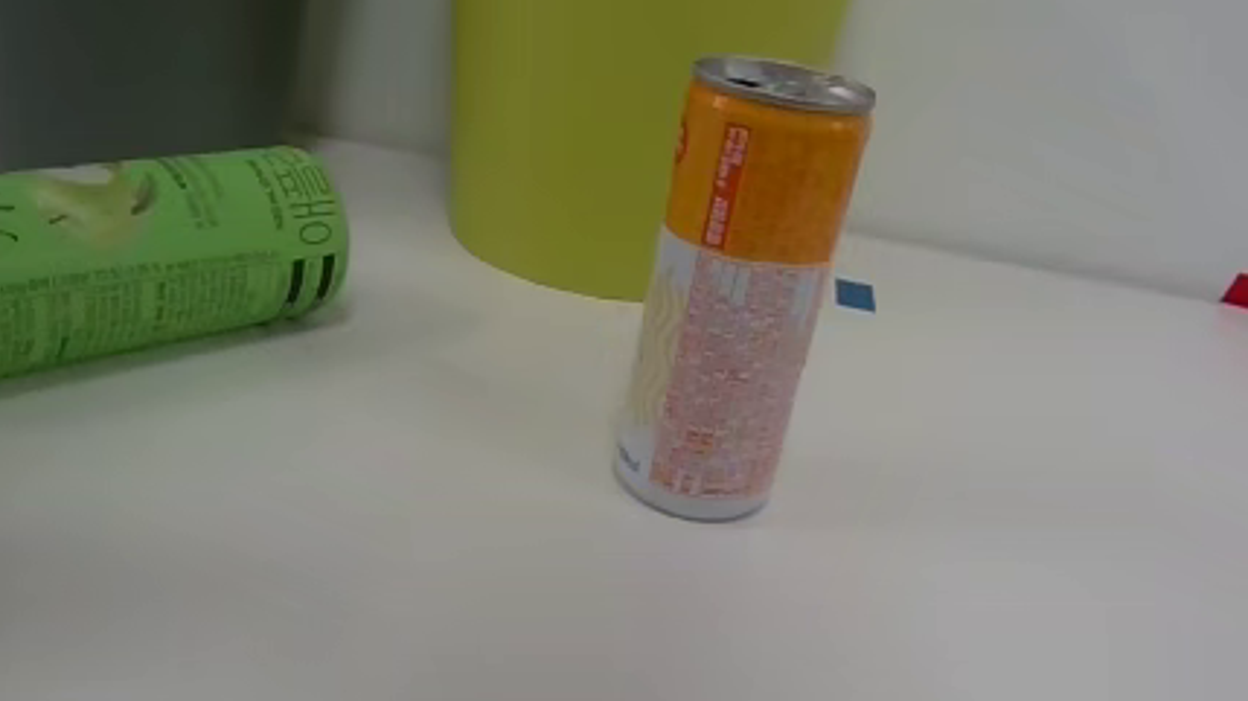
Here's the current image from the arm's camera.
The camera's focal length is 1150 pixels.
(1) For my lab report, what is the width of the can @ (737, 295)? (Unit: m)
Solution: Around 0.049 metres
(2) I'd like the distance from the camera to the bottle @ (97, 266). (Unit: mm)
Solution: Around 365 millimetres
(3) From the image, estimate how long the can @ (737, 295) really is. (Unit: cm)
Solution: Around 13.9 centimetres
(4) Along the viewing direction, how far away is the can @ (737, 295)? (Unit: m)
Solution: Around 0.322 metres
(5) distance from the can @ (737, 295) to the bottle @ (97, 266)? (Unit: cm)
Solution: Around 20.3 centimetres
